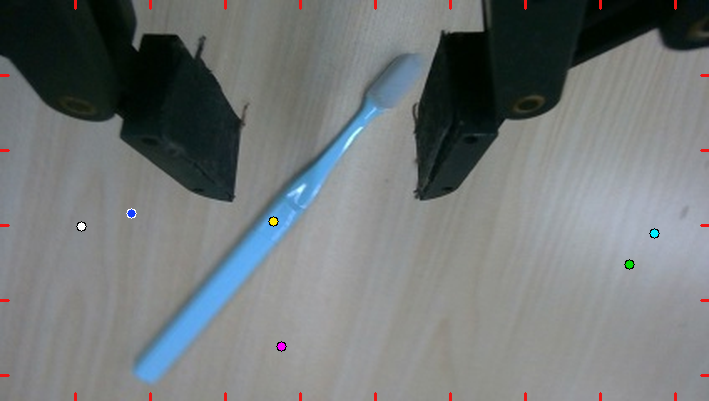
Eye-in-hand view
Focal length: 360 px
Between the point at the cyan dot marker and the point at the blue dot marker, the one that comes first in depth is the point at the blue dot marker.
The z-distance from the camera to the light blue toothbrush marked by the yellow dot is 16 cm.
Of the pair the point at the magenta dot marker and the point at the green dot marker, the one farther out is the point at the green dot marker.
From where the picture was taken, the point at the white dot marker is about 14 cm away.
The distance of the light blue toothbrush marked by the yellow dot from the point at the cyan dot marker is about 24 cm.
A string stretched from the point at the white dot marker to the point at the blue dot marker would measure 2 cm.
